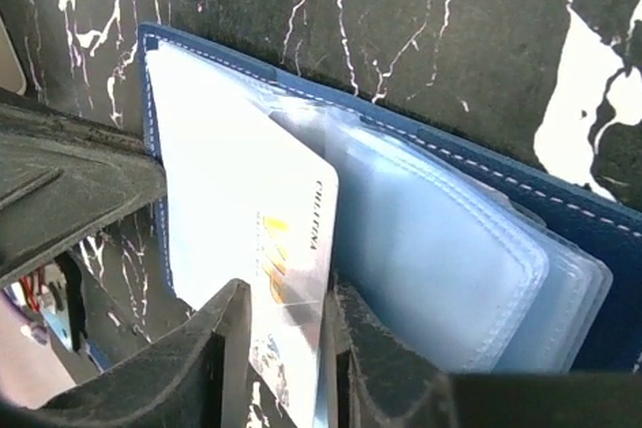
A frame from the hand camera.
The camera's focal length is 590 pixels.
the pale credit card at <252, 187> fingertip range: 2.8 centimetres
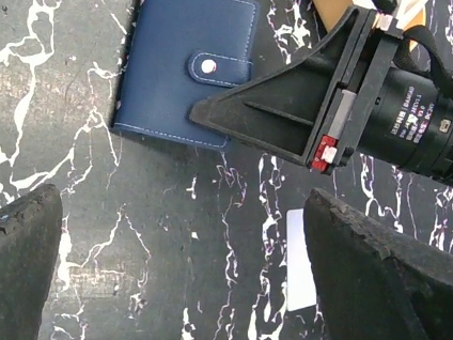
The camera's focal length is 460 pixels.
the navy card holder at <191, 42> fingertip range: 18.2 centimetres
